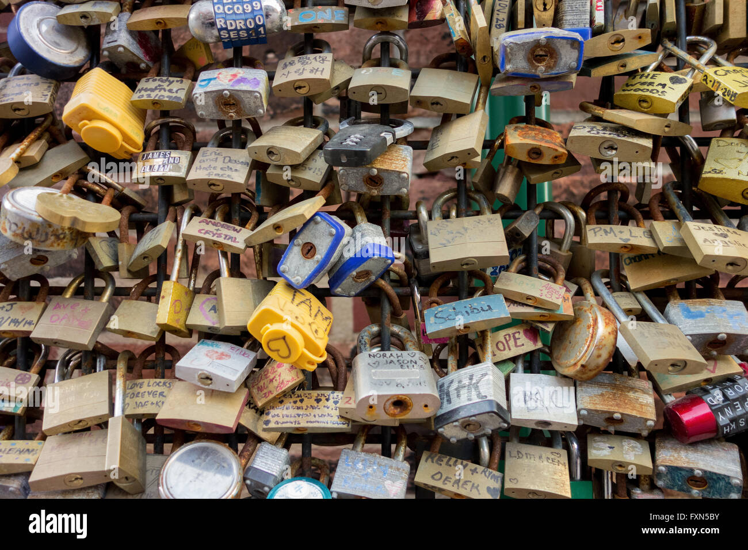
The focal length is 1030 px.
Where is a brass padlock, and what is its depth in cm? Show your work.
Location: (76, 398)
Endpoints: (53, 435), (97, 371)
Size in pixels = sqrt((97 - 53)**2 + (435 - 371)**2) = 78 px
Physical size ~ 4.3 cm
Distance = focal length * physical size / size in pixels = 1030 * 4.3 / 78 = 56.8 cm
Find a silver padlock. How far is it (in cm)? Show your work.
Location: (393, 378)
Endpoints: (361, 331), (419, 417)
Size in pixels = sqrt((419 - 361)**2 + (417 - 331)**2) = 104 px
Physical size ~ 5.5 cm
Distance = focal length * physical size / size in pixels = 1030 * 5.5 / 104 = 54.5 cm
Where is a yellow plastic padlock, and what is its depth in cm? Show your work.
Location: (105, 114)
Endpoints: (79, 79), (134, 152)
Size in pixels = sqrt((134 - 79)**2 + (152 - 79)**2) = 91 px
Physical size ~ 5.2 cm
Distance = focal length * physical size / size in pixels = 1030 * 5.2 / 91 = 58.9 cm
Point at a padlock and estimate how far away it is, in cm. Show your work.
Location: (125, 438)
Endpoints: (120, 352), (131, 493)
Size in pixels = sqrt((131 - 120)**2 + (493 - 352)**2) = 141 px
Physical size ~ 7.6 cm
Distance = focal length * physical size / size in pixels = 1030 * 7.6 / 141 = 55.5 cm
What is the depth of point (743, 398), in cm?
56.8
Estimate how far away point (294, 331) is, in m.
0.534
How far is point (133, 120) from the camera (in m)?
0.597
